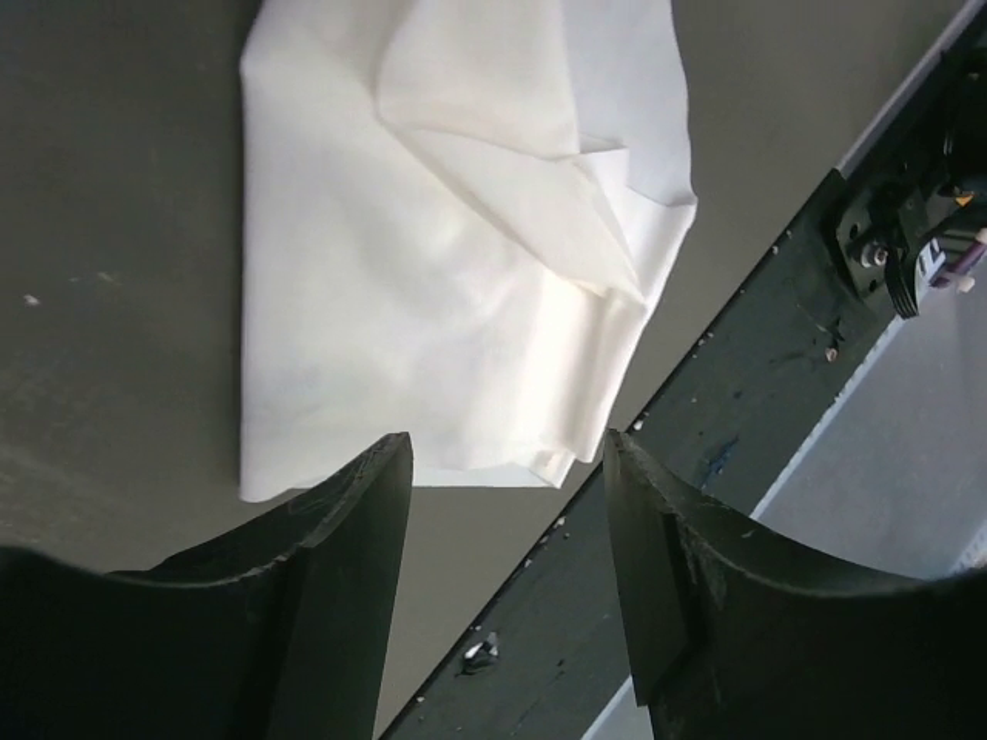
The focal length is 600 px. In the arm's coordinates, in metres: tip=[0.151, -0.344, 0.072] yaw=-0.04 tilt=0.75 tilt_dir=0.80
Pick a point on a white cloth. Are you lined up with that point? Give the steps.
White cloth: pixel (457, 270)
Going straight down, the gripper lands at: (412, 379)
Gap right in the image ~ 0.017 m
Gap up in the image ~ 0.035 m
Image right, in the arm's axes = (cos(yaw), sin(yaw)) = (cos(-0.04), sin(-0.04)) = (0.999, -0.040)
Image up, in the arm's axes = (-sin(yaw), cos(yaw)) = (0.040, 0.999)
Move = gap right * image right + gap up * image up = 0.017 * (0.999, -0.040) + 0.035 * (0.040, 0.999) = (0.018, 0.034) m
Goal = tip + move = (0.151, -0.344) + (0.018, 0.034) = (0.169, -0.310) m
Distance to move = sqrt(0.018**2 + 0.034**2) = 0.038 m
Lined up (within 0.02 m)? 0.038 >= 0.02, so no
